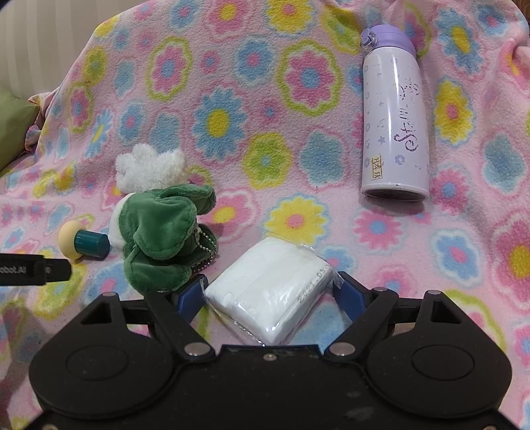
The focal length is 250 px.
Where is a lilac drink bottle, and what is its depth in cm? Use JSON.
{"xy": [394, 115], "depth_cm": 17.7}
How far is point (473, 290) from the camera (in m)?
0.116
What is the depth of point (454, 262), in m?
0.139
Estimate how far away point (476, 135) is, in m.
0.158
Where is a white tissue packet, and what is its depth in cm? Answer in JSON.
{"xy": [272, 294], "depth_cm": 10.6}
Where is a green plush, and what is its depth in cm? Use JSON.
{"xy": [158, 235], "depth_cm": 13.7}
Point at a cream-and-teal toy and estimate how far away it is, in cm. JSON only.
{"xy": [82, 244], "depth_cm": 17.7}
